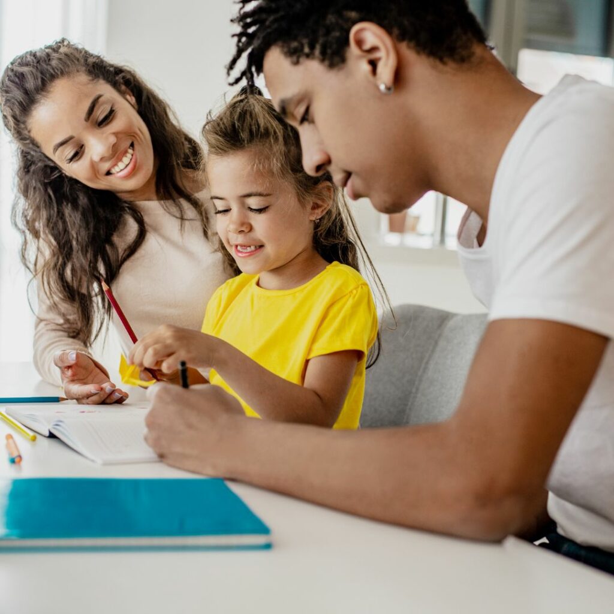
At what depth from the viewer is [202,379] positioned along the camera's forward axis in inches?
57.6

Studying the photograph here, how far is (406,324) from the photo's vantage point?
196 centimetres

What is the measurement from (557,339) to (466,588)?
20 centimetres

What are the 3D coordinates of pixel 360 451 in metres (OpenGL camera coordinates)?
(0.05, -0.13, -0.71)

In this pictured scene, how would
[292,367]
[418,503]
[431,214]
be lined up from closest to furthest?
[418,503] < [292,367] < [431,214]

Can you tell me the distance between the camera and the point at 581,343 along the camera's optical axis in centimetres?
64

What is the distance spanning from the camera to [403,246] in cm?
372

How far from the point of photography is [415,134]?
83cm

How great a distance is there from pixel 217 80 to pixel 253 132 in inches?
82.5

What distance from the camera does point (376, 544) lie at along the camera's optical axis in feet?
2.19

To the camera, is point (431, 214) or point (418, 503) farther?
point (431, 214)

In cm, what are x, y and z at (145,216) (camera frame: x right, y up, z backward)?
(-37, 21, -184)

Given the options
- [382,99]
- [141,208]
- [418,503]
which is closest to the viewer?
[418,503]

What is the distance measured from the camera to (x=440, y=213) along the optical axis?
3.85 m

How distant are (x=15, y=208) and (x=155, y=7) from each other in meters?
1.57

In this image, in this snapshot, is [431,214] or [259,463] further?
[431,214]

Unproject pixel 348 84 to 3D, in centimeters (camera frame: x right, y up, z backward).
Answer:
(4, 23, -83)

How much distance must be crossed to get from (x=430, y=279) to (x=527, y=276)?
10.3ft

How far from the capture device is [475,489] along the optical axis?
2.14ft

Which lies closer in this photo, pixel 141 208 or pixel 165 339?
pixel 165 339

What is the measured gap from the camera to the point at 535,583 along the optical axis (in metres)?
0.62

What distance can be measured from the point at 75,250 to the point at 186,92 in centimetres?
168

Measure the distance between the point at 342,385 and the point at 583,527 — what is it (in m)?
0.47
